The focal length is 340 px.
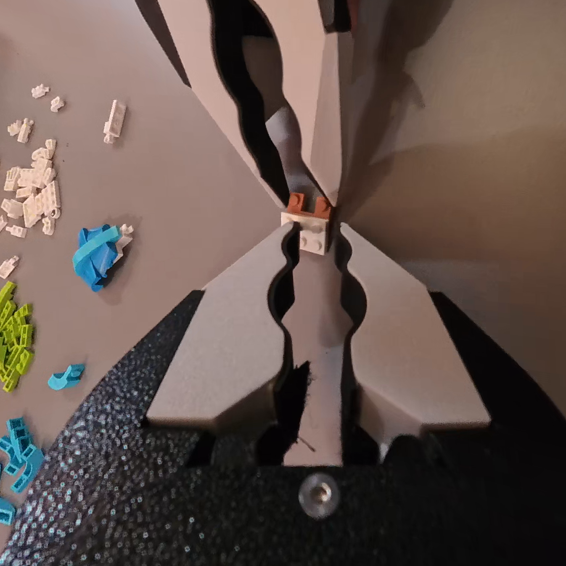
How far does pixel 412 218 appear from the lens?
135mm

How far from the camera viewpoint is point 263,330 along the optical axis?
0.278ft

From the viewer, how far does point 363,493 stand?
0.051 m

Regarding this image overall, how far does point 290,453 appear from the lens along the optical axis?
0.156 m

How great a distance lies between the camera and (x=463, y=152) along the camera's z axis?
4.98 inches

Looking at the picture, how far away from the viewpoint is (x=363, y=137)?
0.493 feet

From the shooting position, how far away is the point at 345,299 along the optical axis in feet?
0.351

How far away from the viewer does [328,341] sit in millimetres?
151

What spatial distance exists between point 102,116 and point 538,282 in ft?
0.993

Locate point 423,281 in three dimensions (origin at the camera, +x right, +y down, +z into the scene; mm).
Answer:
(57, -1, 131)

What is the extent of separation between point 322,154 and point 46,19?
382mm

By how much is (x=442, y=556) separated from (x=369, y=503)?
1.1 centimetres

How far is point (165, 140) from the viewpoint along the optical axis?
224 mm

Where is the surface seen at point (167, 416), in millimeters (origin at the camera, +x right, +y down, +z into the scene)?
(-21, 25, 68)

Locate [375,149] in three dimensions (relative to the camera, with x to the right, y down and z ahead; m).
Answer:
(0.043, -0.061, 0.147)

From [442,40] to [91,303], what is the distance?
0.834 ft

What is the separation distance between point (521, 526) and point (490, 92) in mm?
143
